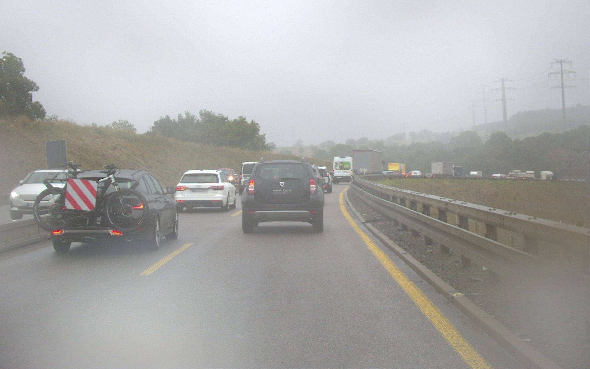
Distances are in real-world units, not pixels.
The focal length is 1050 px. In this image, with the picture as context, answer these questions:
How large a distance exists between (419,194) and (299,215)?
142 inches

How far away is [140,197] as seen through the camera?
16.8m

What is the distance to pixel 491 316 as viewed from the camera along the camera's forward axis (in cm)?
990

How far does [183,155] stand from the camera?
55.3 ft

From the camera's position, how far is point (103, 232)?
54.7 feet

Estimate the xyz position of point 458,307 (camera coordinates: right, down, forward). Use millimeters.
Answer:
(1718, 1299, 10906)

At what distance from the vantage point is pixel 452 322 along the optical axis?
9.94 m

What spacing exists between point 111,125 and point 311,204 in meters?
6.69

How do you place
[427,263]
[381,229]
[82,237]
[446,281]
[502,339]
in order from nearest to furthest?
[502,339] → [446,281] → [427,263] → [82,237] → [381,229]

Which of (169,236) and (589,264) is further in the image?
(169,236)

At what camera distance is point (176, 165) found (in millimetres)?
16902

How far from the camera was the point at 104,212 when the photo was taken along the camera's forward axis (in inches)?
663

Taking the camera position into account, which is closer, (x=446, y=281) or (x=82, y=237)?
(x=446, y=281)

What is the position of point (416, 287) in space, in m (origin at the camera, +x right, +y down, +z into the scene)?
(1.49, 1.28, 12.68)

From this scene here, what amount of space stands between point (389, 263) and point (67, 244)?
5.09 metres

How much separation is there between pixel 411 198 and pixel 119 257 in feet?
24.3

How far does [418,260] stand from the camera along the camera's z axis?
15.5 meters

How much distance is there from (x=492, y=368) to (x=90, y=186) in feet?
33.6

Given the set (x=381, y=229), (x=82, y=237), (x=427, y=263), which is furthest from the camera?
(x=381, y=229)

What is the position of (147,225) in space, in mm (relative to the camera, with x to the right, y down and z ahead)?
(-2313, 708, 16730)

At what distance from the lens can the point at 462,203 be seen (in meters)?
14.7

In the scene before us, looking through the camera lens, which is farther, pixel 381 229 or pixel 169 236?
pixel 381 229

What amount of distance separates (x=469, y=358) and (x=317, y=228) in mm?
14214
